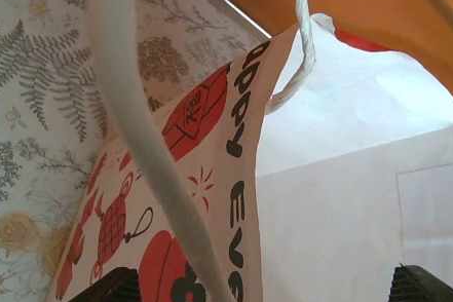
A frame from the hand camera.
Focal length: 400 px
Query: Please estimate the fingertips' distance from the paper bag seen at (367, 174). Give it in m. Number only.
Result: 0.153
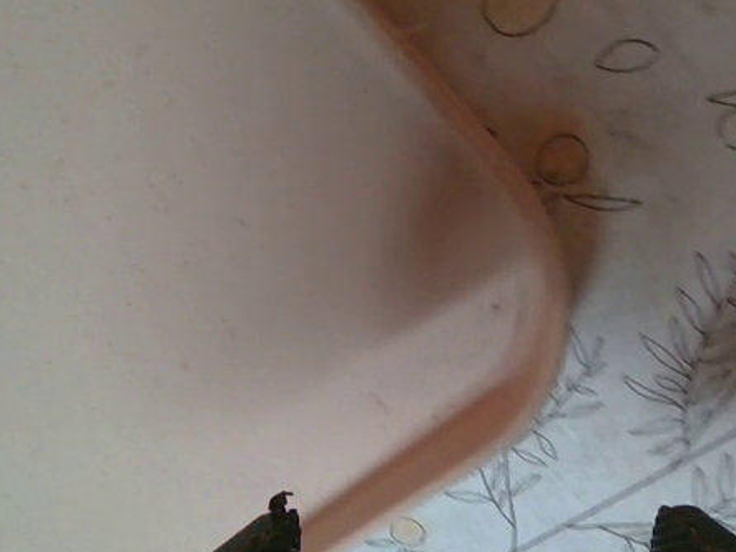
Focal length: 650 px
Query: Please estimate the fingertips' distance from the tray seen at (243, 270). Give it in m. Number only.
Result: 0.069
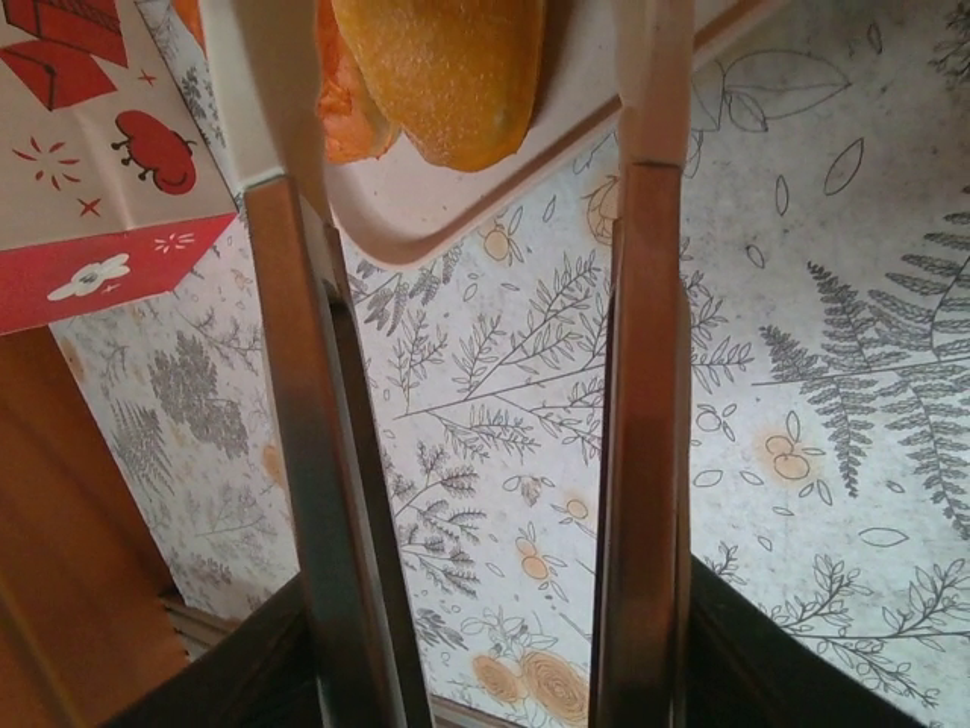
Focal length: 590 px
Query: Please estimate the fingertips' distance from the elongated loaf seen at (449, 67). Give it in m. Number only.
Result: 0.105
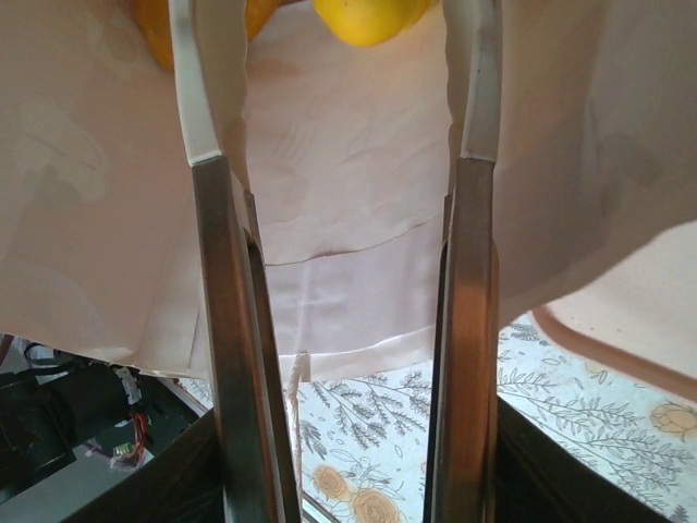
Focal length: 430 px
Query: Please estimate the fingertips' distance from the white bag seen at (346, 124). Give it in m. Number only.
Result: 0.191
